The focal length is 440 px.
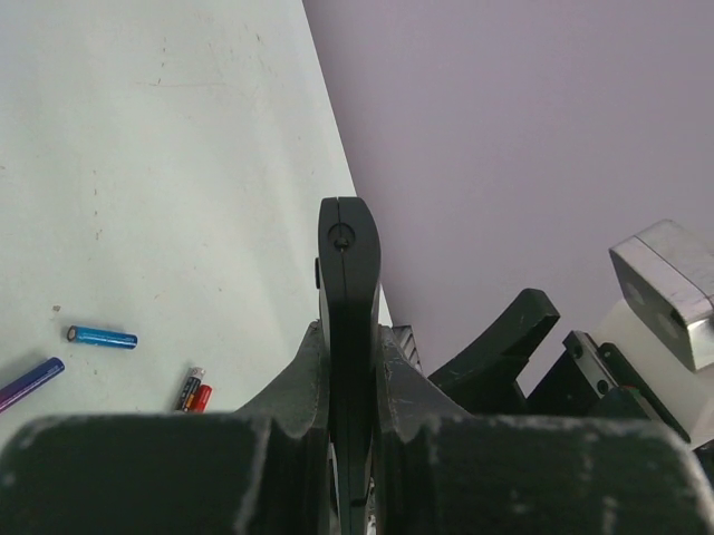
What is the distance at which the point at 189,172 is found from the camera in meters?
0.385

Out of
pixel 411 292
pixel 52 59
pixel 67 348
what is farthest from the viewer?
pixel 411 292

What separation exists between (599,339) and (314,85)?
0.570m

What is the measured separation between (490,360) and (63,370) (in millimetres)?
244

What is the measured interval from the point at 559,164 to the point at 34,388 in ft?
2.267

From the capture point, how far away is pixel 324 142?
2.124 feet

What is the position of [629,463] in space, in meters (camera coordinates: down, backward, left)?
(0.015, -0.033, -0.020)

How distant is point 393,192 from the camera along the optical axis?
77.3 cm

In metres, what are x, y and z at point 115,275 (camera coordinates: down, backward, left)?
(0.003, -0.303, 0.172)

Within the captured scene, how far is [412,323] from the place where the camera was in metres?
0.849

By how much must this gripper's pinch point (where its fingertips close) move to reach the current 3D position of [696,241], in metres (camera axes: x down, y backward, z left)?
(-0.028, 0.000, -0.119)

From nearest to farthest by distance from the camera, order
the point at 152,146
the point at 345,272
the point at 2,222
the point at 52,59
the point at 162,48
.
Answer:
the point at 345,272, the point at 2,222, the point at 52,59, the point at 152,146, the point at 162,48

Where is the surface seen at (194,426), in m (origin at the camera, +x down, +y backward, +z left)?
(0.013, -0.035, 0.013)

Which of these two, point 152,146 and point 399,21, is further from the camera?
point 399,21

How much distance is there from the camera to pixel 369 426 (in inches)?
4.05

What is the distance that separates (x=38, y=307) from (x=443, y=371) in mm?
237

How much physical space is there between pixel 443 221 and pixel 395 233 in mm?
91

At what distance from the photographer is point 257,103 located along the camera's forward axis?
1.641 feet

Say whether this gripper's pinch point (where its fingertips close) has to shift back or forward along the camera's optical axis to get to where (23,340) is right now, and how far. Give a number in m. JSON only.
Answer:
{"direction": "forward", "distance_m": 0.095}

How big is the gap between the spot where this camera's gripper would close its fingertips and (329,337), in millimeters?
55

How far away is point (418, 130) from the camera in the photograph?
28.53 inches

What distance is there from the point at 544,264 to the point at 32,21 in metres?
0.702

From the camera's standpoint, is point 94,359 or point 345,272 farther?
point 94,359

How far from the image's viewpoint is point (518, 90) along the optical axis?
0.658 m

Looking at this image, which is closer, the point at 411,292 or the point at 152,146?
the point at 152,146

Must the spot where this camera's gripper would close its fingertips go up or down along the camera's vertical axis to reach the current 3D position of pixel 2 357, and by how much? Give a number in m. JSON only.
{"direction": "down", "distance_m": 0.029}

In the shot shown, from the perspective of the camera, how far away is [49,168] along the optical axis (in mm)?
273
